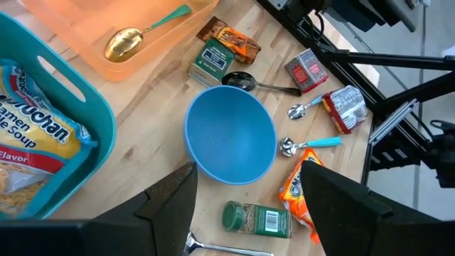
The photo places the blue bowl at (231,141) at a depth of 40.0 centimeters.
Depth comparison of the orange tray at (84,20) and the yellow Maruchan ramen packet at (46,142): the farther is the orange tray.
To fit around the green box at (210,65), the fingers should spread 5.8 centimeters.
